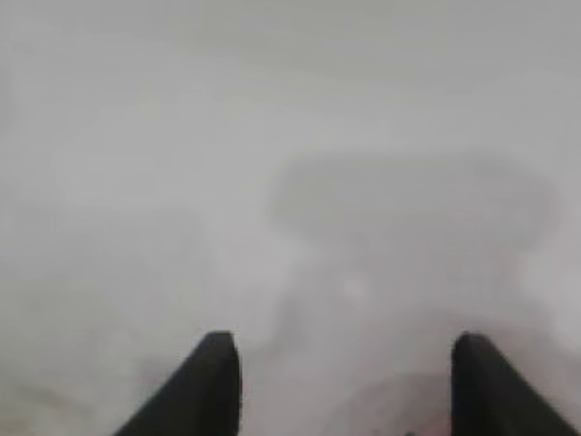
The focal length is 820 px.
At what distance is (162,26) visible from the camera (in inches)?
11.64

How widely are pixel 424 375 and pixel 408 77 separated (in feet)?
0.331

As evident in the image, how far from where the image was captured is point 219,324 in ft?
0.930

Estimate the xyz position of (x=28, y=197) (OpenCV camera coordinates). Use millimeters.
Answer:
(-92, -7, 299)

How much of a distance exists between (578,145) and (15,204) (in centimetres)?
19.6

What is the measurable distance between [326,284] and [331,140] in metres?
0.050

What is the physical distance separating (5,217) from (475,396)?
233mm

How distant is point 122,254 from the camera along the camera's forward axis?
291mm

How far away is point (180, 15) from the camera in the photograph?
0.967 feet

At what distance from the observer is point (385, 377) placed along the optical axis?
273 mm

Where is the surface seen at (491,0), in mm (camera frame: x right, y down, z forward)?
(69, -75, 277)

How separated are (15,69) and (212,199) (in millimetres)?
87

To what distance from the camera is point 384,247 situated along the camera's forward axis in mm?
276

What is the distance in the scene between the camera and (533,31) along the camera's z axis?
274mm

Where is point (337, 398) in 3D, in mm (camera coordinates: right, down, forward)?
(16, 60, 275)

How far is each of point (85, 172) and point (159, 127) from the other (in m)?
0.030

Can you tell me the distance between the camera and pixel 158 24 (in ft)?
0.971

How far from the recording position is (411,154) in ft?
0.909
